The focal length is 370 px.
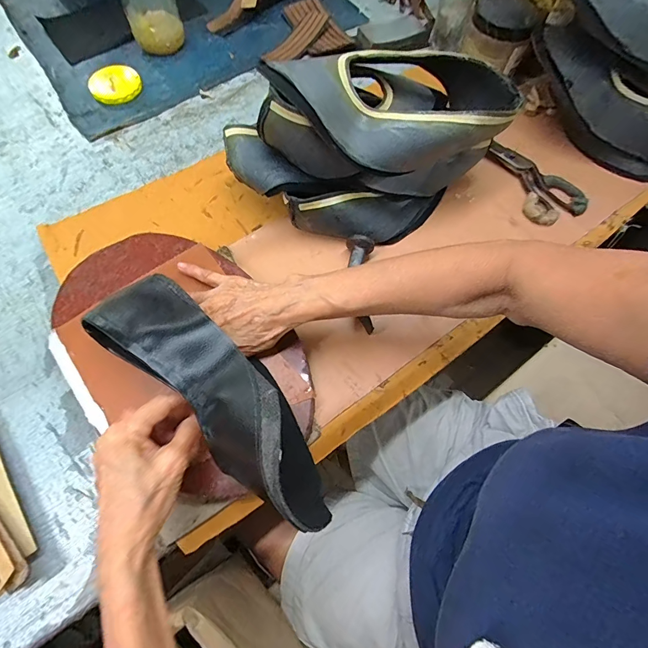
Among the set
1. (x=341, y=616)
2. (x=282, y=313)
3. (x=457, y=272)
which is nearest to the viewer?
(x=457, y=272)

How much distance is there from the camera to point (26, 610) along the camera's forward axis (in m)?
0.30

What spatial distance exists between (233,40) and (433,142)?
44.1 cm

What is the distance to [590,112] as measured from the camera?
1.599ft

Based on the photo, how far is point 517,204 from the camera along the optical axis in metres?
0.48

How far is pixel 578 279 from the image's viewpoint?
23.3cm

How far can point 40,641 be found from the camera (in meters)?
0.30

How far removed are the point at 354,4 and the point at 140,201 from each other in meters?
0.52

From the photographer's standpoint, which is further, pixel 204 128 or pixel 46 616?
pixel 204 128

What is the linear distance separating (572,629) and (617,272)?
0.19m

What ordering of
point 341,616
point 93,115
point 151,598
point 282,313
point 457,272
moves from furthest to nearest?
point 93,115
point 341,616
point 282,313
point 457,272
point 151,598

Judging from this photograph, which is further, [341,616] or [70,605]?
[341,616]

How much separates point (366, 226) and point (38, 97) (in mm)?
520

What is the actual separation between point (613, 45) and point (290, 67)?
0.38 meters

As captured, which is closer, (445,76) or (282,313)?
(282,313)

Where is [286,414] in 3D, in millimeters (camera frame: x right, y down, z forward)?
(-34, 83, 335)

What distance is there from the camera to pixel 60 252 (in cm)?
43.4

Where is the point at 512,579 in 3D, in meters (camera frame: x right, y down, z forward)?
(0.105, 0.142, 0.205)

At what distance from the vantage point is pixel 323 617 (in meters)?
0.44

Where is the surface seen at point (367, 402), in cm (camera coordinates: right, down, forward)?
(4.5, 8.1, 37.7)

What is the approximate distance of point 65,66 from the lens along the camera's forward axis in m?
0.56

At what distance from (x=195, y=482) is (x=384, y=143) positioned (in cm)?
36.8

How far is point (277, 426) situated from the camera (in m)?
0.24
